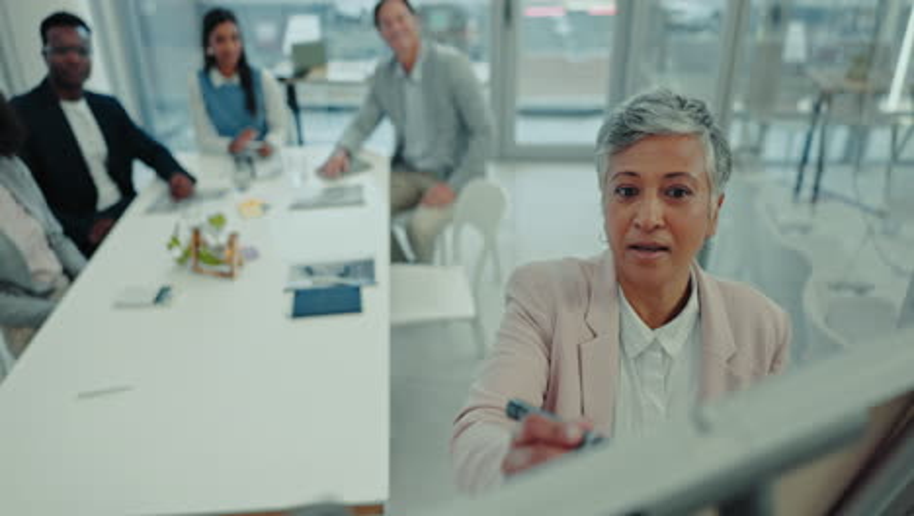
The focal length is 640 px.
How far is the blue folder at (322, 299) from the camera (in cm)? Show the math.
Edges: (292, 303), (362, 298)
True size ≈ 21.8 cm
Size in pixels = √((362 − 292)² + (303 − 298)²) = 70 px
Depth = focal length × true size / size in pixels = 640 × 21.8 / 70 = 199.3 cm
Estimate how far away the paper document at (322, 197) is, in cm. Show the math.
Edges: (289, 205), (365, 200)
True size ≈ 32.9 cm
Size in pixels = √((365 − 289)² + (205 − 200)²) = 76 px
Depth = focal length × true size / size in pixels = 640 × 32.9 / 76 = 277.1 cm
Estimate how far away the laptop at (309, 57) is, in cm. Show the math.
Edges: (291, 57), (326, 57)
True size ≈ 25.7 cm
Size in pixels = 326 − 291 = 35 px
Depth = focal length × true size / size in pixels = 640 × 25.7 / 35 = 469.9 cm
